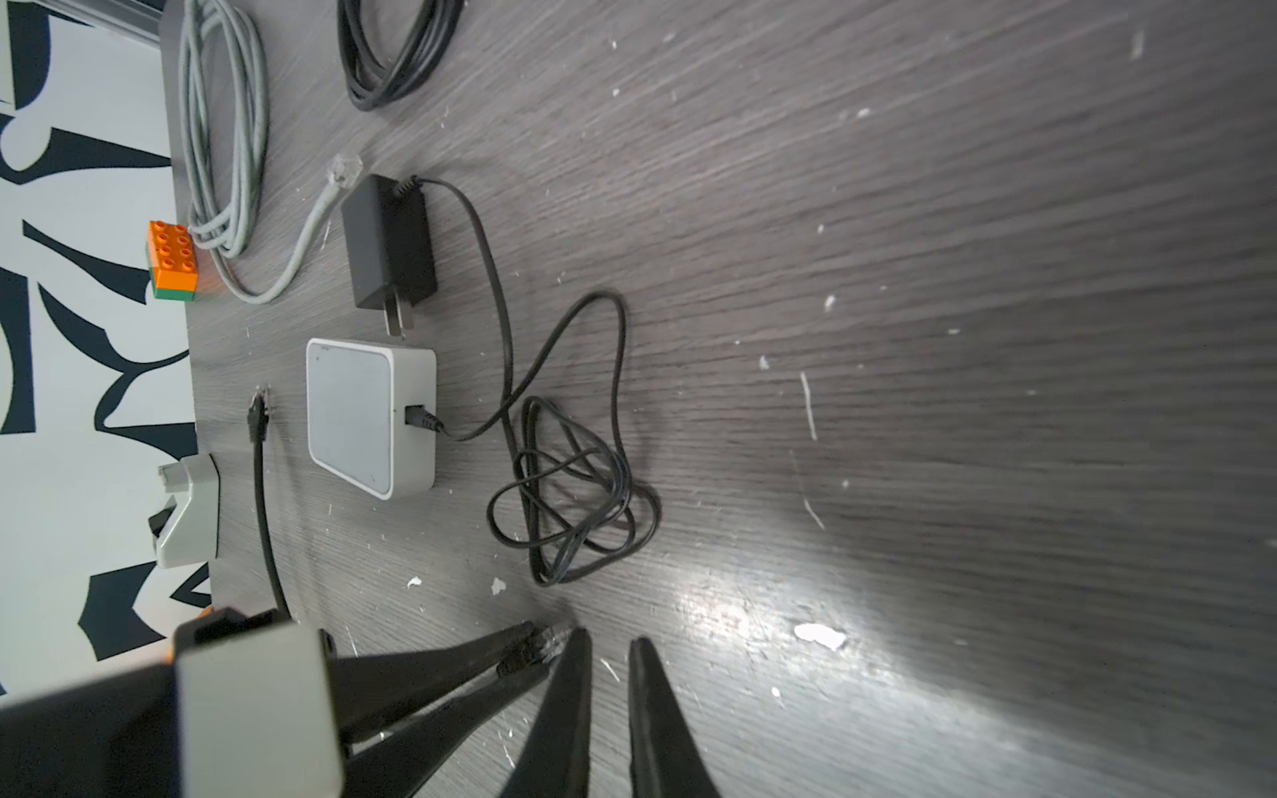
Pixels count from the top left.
Provide the 3D position vector of the black power adapter in the camera's frame, axes x right, y down, z forward, in millimeters. (-101, -68, 202)
